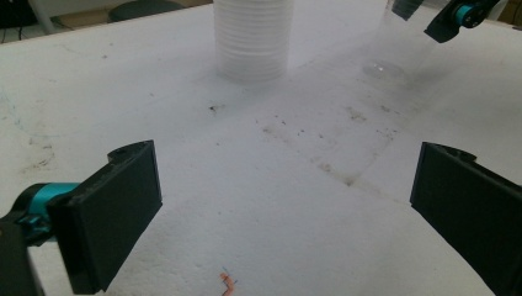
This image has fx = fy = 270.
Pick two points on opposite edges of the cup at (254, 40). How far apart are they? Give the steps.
True size ~ 6.6 cm
Opposite edges: (216, 40), (288, 40)
Size in pixels = 288 - 216 = 72 px
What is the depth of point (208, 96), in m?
0.231
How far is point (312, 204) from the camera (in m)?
0.152
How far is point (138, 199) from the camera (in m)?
0.080
